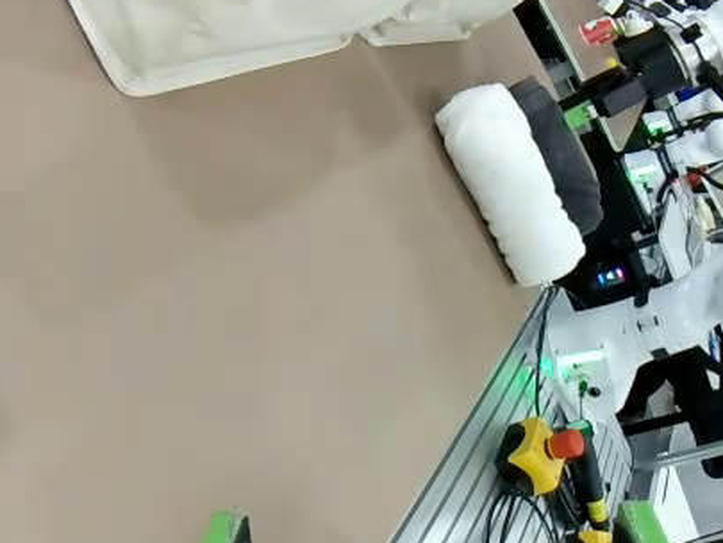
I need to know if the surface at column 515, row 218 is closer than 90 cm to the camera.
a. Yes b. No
a

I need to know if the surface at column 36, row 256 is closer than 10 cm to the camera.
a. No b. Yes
a

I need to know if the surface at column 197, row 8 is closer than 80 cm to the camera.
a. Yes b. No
a

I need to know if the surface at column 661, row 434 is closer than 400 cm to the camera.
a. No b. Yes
b

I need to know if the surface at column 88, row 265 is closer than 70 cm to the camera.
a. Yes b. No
a

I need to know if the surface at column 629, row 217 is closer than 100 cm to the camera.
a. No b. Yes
a

